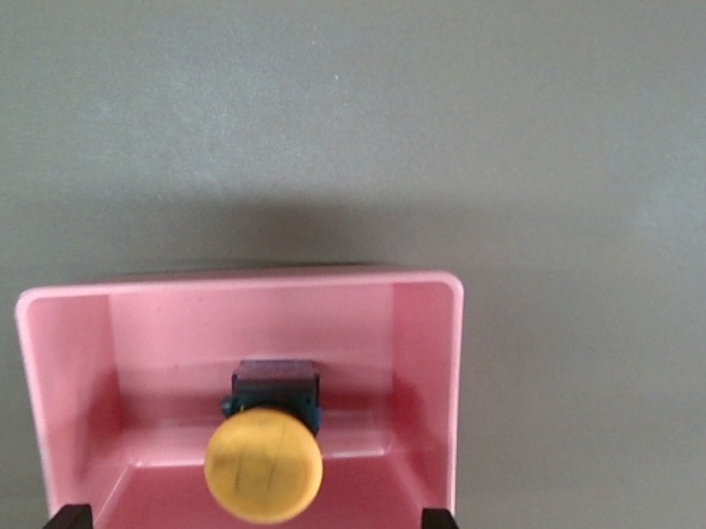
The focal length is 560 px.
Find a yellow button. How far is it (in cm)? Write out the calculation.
Location: (261, 453)
Edges: (205, 466), (322, 466)
Size in pixels = 322 - 205 = 117 px
True size ≈ 3.8 cm
Depth = focal length * true size / size in pixels = 560 * 3.8 / 117 = 18.2 cm
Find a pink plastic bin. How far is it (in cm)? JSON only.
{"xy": [130, 361], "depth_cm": 25.4}
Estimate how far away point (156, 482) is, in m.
0.26
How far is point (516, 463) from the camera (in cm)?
27.8
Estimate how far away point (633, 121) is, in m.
0.24
